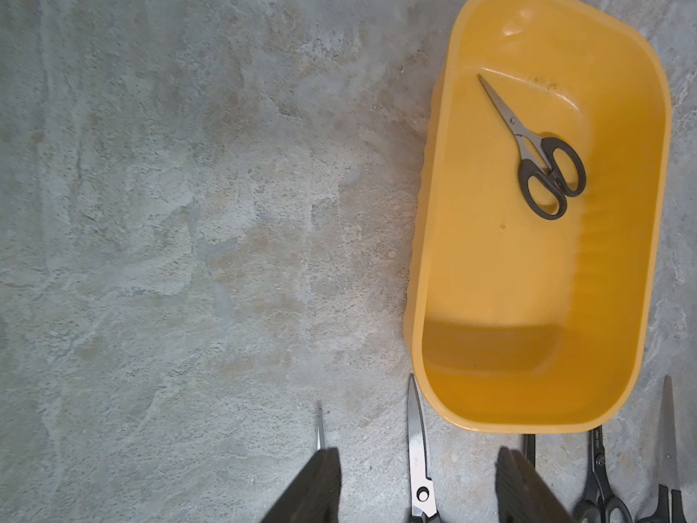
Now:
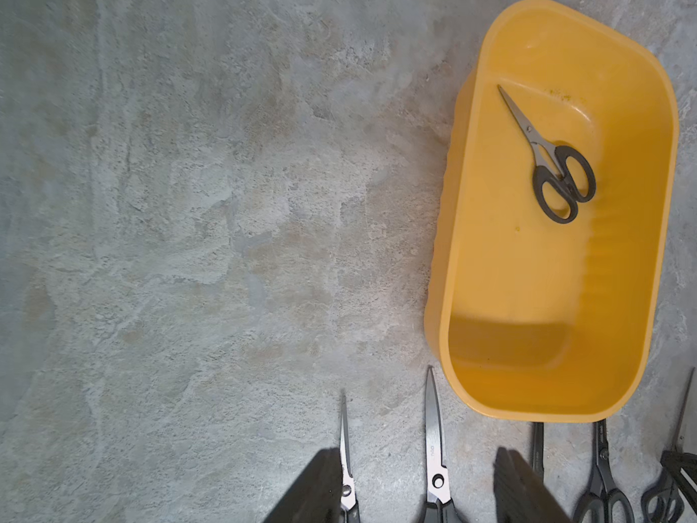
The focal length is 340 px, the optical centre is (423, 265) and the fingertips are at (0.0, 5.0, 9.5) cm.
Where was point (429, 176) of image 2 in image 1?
[406, 173]
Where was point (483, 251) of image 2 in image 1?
[465, 251]
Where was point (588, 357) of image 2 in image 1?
[579, 360]
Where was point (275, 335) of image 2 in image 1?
[244, 346]
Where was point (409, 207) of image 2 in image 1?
[386, 207]
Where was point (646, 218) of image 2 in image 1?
[638, 212]
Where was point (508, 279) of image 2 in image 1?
[493, 280]
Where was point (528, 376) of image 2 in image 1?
[516, 382]
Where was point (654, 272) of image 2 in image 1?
[648, 270]
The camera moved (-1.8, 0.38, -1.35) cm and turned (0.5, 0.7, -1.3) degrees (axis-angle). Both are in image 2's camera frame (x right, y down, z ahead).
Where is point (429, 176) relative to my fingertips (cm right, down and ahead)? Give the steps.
Same point in image 1: (406, 173)
Lens distortion: small
With the camera's turn undone = (406, 173) rotated by (-0.5, -0.7, 1.3) degrees = (404, 176)
Shift in x = 404 − 429 = -25 px
Pixels from centre = 404 − 423 = -19 px
Depth = (focal length × move right − pixels from centre × move ahead) ÷ shift = (340 × (-1.8) − (-19) × (-1.35)) ÷ (-25) = (-612 − 25.65) ÷ (-25) = -637.65 ÷ (-25) = 25.5 cm
Right of the camera ≈ 0.5 cm
Down from the camera ≈ -6.3 cm
From the fingertips = (right, down, depth) − fingertips = (0.5, -6.3, 25.5) − (0.0, 5.0, 9.5) = (0.5, -11.3, 16.0) cm
Is that point where the fingertips would close? no
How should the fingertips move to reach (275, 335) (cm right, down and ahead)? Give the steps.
Same point in image 1: (244, 346)
Lens distortion: small
With the camera's turn undone = (244, 346) rotated by (-0.5, -0.7, 1.3) degrees = (236, 346)
Shift in x = 236 − 275 = -39 px
Pixels from centre = 236 − 423 = -187 px
Depth = (focal length × move right − pixels from centre × move ahead) ÷ shift = (340 × (-1.8) − (-187) × (-1.35)) ÷ (-39) = (-612 − 252.45) ÷ (-39) = -864.45 ÷ (-39) = 22.2 cm
Right of the camera ≈ -9.7 cm
Down from the camera ≈ 4.2 cm
From the fingertips = (right, down, depth) − fingertips = (-9.7, 4.2, 22.2) − (0.0, 5.0, 9.5) = (-9.7, -0.8, 12.7) cm
Is that point where the fingertips would close? no
